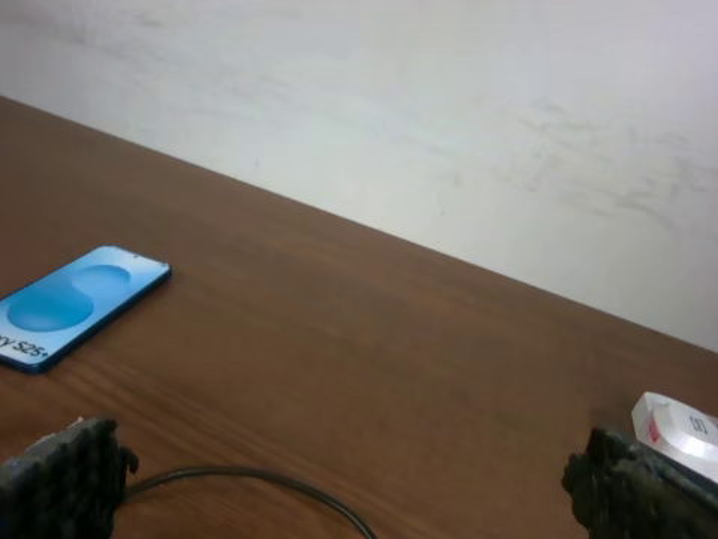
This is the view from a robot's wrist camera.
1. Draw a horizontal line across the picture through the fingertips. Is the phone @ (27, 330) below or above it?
above
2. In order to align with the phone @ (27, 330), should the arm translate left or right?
left
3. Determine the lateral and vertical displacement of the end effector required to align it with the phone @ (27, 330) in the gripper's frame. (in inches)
9.0 left and 4.2 down
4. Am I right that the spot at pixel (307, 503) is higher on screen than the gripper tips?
no
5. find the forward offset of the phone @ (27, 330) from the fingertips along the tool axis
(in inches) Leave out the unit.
8.4
